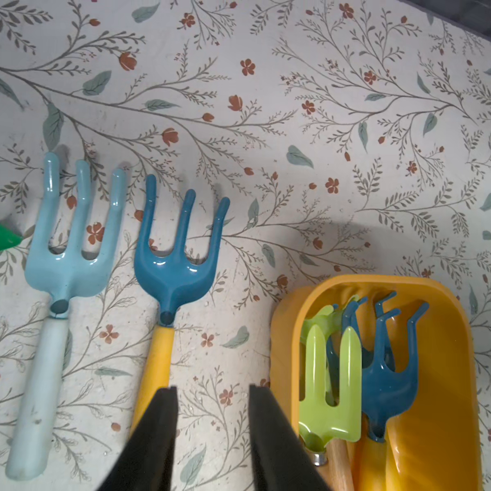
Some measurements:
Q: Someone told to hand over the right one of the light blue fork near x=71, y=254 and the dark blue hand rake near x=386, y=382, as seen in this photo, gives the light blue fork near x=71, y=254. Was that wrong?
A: Yes.
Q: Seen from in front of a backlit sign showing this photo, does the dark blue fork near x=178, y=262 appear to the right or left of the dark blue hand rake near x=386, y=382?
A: Left.
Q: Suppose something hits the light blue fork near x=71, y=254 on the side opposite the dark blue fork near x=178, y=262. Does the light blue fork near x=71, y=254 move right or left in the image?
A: Right.
